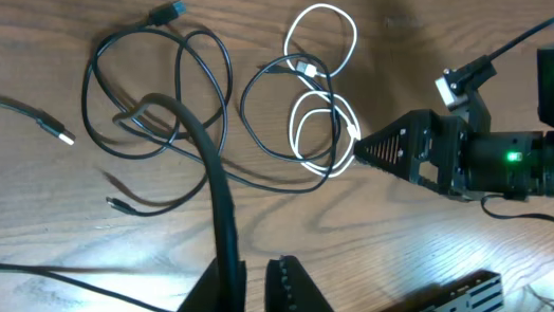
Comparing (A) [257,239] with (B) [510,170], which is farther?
(A) [257,239]

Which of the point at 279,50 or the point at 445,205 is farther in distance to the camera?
the point at 445,205

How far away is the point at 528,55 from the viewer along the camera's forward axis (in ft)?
2.330

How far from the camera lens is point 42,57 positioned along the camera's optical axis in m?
0.299

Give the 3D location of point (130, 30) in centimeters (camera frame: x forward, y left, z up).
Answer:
(33.2, 14.6, 12.6)

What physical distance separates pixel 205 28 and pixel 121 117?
0.452 feet

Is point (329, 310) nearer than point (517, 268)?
Yes

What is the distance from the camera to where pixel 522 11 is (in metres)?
0.703

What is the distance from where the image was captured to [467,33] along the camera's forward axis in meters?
0.615

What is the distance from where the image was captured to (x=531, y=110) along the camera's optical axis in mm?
710

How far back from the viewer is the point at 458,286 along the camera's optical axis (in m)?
0.588

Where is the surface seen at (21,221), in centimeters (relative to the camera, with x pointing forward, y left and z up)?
(28.9, 22.7, -5.8)

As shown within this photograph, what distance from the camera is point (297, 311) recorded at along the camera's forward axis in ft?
0.215

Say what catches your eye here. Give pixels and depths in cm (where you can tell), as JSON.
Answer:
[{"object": "wooden table", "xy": [1, 26], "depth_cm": 28.4}, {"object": "black cable", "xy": [222, 206]}]

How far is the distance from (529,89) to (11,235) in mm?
873

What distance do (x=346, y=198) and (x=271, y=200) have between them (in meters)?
0.116

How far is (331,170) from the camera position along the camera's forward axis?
1.512 feet

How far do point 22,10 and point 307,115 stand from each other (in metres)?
0.316
